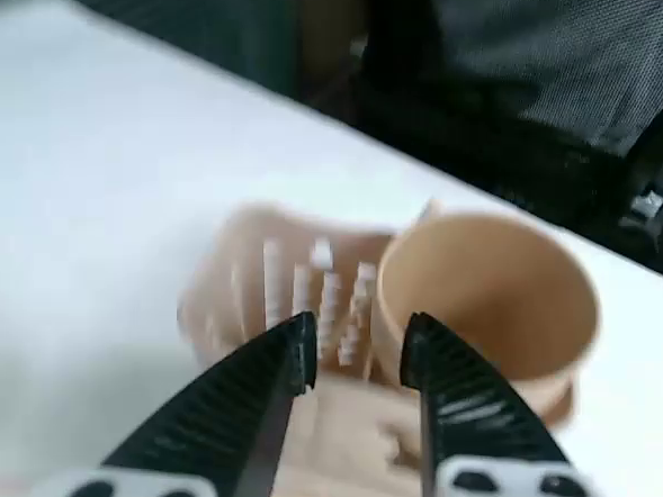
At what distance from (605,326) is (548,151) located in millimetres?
340

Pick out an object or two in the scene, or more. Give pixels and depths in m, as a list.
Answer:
- tan paper cup (490, 298): 0.218 m

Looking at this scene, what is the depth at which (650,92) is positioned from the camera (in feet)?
1.701

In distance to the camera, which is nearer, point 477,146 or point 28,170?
point 28,170

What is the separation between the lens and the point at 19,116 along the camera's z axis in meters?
0.456

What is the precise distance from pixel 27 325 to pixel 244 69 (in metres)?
0.840

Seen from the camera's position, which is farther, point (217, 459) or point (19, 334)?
point (19, 334)

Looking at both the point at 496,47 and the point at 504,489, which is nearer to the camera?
the point at 504,489

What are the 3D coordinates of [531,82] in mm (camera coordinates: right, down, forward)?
(236, -196, 595)

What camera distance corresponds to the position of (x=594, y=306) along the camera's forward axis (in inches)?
6.56

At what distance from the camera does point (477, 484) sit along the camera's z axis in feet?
0.249

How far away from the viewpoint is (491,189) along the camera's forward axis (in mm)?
744

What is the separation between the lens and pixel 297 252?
25.6cm

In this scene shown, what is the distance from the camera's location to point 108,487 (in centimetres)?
7.4

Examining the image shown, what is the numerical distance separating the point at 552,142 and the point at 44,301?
1.908ft

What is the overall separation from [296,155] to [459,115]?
0.325 meters

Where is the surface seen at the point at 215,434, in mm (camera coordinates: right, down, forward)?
(-20, 32, 88)

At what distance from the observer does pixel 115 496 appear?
0.073 metres
